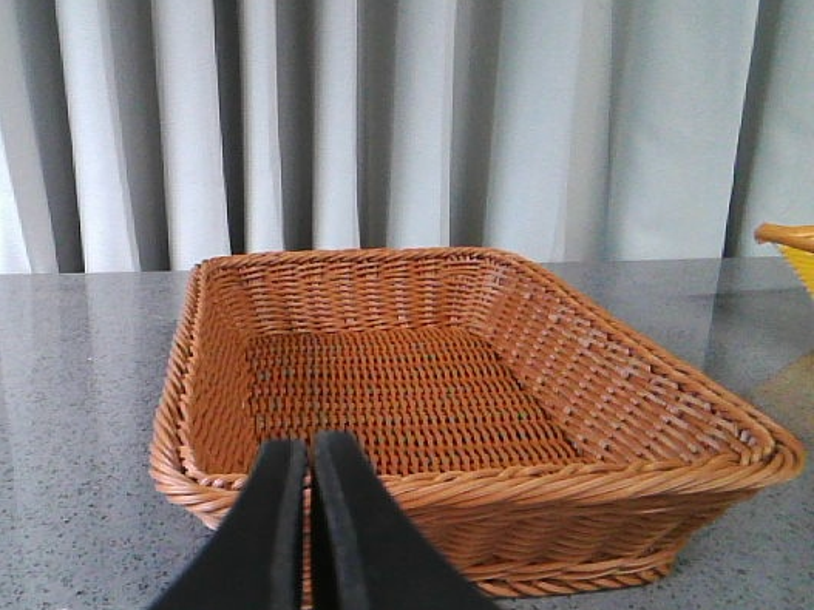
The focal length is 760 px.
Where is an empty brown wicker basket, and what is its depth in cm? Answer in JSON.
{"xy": [444, 493], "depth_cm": 24.9}
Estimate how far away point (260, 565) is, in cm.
7.8
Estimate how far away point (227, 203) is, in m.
0.752
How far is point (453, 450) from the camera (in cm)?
39.2
